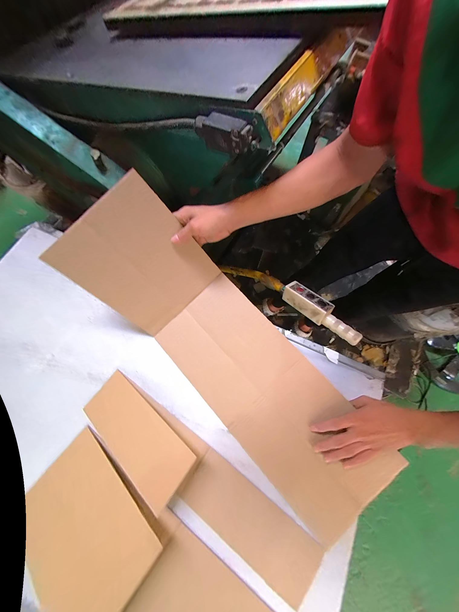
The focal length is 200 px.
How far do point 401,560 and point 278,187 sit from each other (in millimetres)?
1751

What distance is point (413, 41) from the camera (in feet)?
0.527

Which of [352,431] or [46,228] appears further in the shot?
[46,228]

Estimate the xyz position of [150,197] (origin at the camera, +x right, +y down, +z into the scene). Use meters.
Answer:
(-0.145, -0.198, 0.358)

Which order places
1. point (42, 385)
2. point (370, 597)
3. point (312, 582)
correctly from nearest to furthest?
point (312, 582) → point (42, 385) → point (370, 597)

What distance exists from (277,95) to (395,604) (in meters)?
1.980

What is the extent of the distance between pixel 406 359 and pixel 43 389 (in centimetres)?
158.2

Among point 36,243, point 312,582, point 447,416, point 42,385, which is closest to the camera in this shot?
point 447,416

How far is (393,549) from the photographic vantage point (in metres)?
0.978

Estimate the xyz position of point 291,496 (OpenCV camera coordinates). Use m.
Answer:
(0.118, 0.361, 0.372)

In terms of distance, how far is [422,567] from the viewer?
96.1 centimetres

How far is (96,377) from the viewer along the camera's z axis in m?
0.446

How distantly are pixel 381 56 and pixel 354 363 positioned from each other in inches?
19.56

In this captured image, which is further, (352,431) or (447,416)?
(352,431)

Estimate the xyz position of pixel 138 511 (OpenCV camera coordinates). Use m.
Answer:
(-0.155, 0.351, 0.335)

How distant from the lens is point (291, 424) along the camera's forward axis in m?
0.414

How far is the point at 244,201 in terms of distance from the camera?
36.1 centimetres

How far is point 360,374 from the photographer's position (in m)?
0.459

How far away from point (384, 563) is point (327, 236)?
70.06 inches

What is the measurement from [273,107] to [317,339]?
1050 mm

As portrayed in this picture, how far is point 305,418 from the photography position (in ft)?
1.363

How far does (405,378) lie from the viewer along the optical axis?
1082mm

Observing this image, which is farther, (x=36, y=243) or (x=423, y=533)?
(x=423, y=533)
